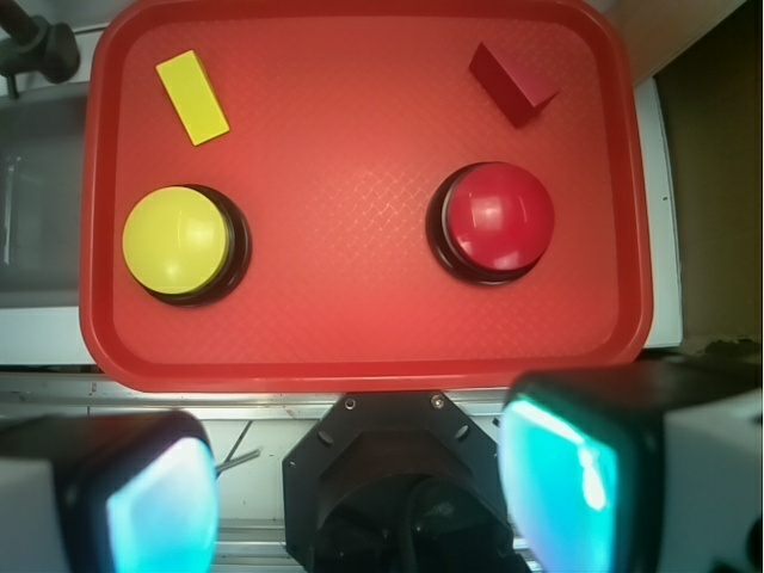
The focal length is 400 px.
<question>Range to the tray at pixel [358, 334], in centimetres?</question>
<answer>approx. 28.3cm</answer>
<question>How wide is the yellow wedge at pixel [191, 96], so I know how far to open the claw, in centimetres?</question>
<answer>approx. 3.2cm</answer>
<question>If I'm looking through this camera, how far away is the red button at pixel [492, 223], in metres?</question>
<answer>approx. 0.254m</answer>
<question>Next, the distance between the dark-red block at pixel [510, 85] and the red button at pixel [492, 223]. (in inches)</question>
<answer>approx. 4.2in</answer>
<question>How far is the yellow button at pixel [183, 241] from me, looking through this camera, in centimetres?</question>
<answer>approx. 25.2cm</answer>
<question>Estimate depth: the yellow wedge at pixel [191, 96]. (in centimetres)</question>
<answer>approx. 28.6cm</answer>
